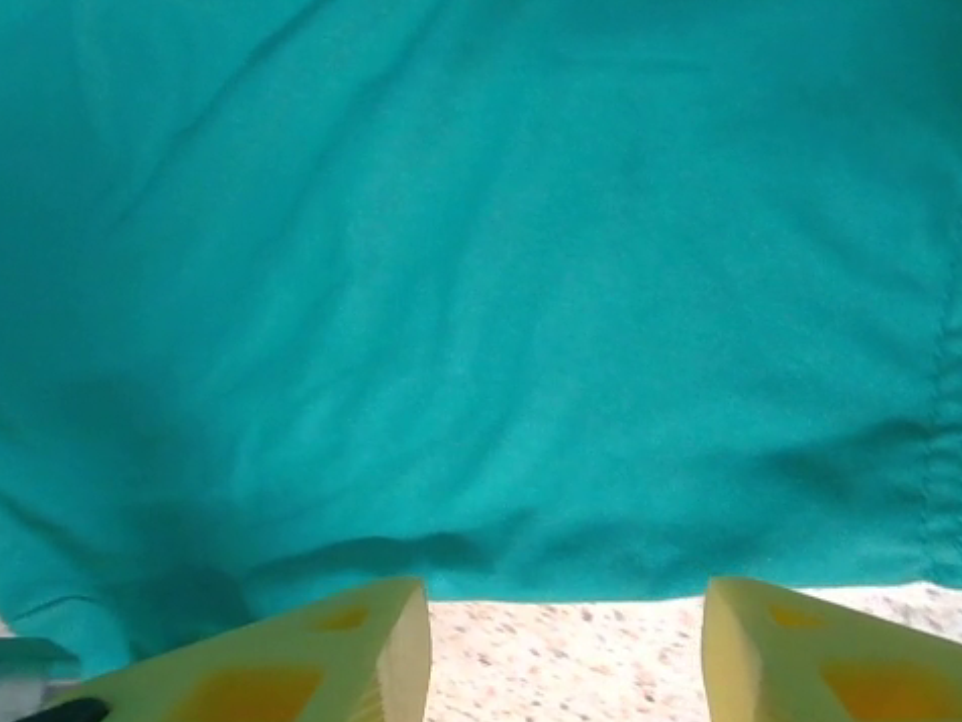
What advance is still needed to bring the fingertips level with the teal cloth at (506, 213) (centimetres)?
approx. 10.7 cm
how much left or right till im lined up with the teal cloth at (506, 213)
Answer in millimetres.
left by 13 mm
